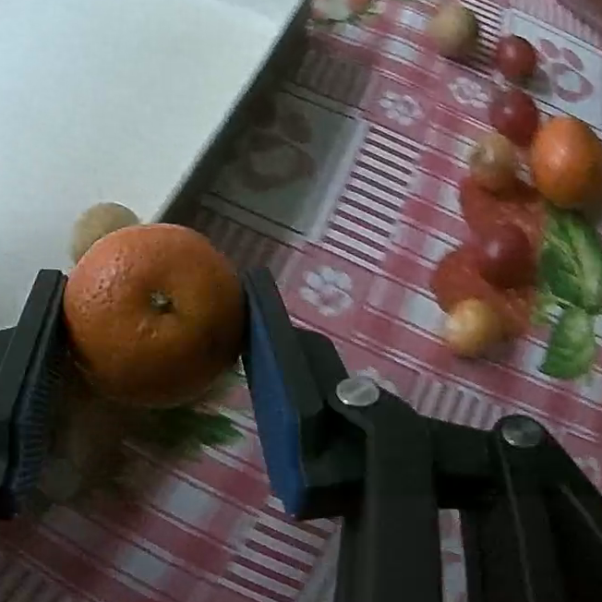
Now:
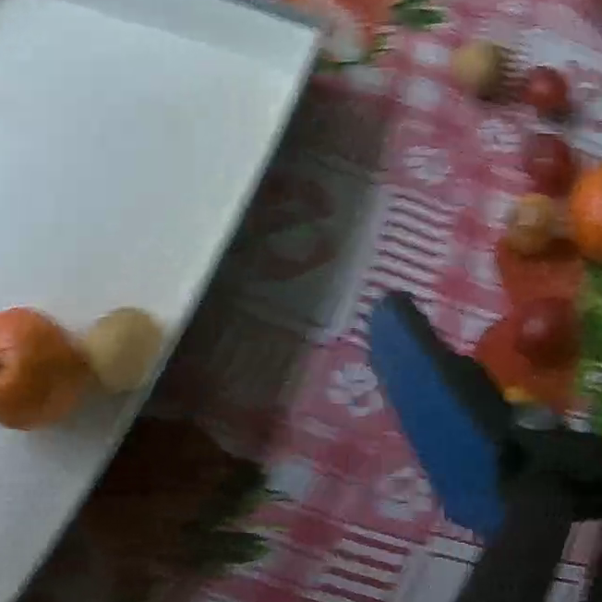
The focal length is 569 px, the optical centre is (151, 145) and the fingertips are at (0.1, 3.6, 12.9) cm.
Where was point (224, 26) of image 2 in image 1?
out of view
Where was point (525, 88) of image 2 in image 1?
[497, 54]
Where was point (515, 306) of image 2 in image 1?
[476, 236]
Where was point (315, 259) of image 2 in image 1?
[293, 176]
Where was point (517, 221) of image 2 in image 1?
[481, 161]
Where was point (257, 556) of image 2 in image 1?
[227, 440]
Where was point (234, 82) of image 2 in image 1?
[227, 26]
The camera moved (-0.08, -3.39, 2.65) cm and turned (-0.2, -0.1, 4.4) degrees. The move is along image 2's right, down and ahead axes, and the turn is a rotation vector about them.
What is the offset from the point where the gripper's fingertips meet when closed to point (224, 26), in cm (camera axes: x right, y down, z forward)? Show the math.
In image 1: out of view, so can't triangulate
Estimated depth ≈ 23.9 cm
Right of the camera ≈ 3.2 cm
Down from the camera ≈ -5.1 cm
Offset = (right, down, depth) − fingertips = (3.2, -5.1, 23.9) − (0.1, 3.6, 12.9) = (3.1, -8.7, 11.0) cm
Between the fingers? no
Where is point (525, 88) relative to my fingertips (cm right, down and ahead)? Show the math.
In image 1: (497, 54)
Lens distortion: too large to triangulate
Estimated depth ≈ 21.4 cm
Right of the camera ≈ 16.8 cm
Down from the camera ≈ -2.6 cm
Offset = (right, down, depth) − fingertips = (16.8, -2.6, 21.4) − (0.1, 3.6, 12.9) = (16.7, -6.2, 8.5) cm
Between the fingers? no
